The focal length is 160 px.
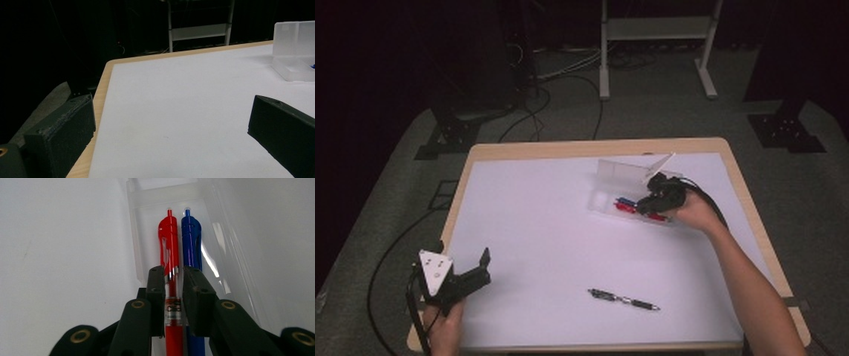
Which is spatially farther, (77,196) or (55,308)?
(77,196)

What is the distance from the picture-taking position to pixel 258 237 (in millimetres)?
139

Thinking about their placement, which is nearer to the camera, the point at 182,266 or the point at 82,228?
the point at 182,266

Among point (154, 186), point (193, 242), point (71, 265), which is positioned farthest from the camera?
point (154, 186)

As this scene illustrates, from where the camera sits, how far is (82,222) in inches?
5.90

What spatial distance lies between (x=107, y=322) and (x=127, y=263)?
0.049 metres

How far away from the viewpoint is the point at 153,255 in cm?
13.7

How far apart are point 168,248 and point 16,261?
5.28 inches

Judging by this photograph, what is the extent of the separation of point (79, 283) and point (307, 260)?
187 millimetres

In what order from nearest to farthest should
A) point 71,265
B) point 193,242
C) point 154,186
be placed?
point 193,242 < point 71,265 < point 154,186

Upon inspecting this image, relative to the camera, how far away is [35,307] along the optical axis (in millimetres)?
128

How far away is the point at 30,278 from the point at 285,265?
0.695ft

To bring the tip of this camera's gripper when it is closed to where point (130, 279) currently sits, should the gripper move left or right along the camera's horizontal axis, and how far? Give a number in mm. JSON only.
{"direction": "left", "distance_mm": 31}

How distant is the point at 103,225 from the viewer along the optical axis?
14.8 cm

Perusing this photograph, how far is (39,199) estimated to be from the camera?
160 millimetres

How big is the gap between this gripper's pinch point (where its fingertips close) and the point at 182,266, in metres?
0.013

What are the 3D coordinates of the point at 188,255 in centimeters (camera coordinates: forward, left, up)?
(10.9, -2.1, 0.8)

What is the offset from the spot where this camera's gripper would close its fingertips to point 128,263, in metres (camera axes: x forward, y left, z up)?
(0.024, 0.033, 0.009)

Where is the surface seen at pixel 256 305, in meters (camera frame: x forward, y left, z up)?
(0.122, -0.076, -0.029)

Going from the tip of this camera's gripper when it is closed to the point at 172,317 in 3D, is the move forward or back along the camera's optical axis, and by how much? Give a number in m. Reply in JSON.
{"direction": "back", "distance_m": 0.020}

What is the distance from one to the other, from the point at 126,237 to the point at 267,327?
0.434 ft

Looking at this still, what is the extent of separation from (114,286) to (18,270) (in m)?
0.086

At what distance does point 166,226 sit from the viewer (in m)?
0.122

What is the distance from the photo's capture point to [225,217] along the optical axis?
0.476 ft

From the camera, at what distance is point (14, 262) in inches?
5.52

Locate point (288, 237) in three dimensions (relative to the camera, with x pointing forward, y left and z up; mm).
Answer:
(138, -113, 26)

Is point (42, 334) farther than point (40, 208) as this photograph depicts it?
No
